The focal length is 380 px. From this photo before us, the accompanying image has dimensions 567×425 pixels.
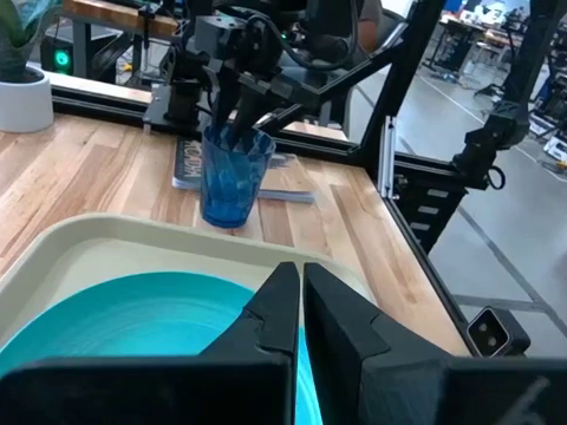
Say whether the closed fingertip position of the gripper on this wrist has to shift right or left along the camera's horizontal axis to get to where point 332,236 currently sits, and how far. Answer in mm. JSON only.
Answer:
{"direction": "right", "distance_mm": 61}

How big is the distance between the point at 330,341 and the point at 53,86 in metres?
0.766

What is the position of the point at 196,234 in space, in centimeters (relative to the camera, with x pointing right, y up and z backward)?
(-10.2, -2.6, -44.7)

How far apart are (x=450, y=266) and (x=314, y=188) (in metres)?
1.750

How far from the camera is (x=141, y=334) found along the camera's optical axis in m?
0.322

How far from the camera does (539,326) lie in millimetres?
1882

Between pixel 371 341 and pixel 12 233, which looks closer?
pixel 371 341

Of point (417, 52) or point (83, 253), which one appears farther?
point (417, 52)

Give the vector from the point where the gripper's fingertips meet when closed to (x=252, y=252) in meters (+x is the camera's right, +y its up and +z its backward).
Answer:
(-0.045, -0.027, -0.341)

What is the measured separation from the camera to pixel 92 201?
1.528 feet

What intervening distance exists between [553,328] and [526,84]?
1711mm

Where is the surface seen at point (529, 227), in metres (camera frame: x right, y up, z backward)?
(1.795, -0.108, -2.808)

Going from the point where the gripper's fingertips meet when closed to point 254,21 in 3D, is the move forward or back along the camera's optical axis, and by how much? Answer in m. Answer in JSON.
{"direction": "forward", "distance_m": 0.268}

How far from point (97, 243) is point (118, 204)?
7.6cm

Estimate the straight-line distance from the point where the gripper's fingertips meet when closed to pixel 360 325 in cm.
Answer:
4.0

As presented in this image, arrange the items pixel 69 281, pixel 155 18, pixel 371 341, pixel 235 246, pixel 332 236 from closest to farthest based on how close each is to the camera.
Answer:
1. pixel 371 341
2. pixel 69 281
3. pixel 235 246
4. pixel 332 236
5. pixel 155 18

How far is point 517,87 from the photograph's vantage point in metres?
0.690

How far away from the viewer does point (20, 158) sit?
49.7 cm

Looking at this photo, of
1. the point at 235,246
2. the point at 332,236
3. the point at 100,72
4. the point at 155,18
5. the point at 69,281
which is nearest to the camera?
the point at 69,281

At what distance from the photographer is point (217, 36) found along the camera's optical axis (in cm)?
37.4

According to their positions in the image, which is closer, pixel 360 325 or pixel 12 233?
pixel 360 325

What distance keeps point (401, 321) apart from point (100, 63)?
209.1 cm

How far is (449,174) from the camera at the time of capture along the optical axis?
0.794 meters

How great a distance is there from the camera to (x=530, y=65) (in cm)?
66.7

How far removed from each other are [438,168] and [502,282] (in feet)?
5.415

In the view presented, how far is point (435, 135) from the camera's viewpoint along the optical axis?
329.4 centimetres

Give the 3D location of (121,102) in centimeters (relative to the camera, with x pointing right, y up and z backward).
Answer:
(-29.6, 20.1, -68.8)
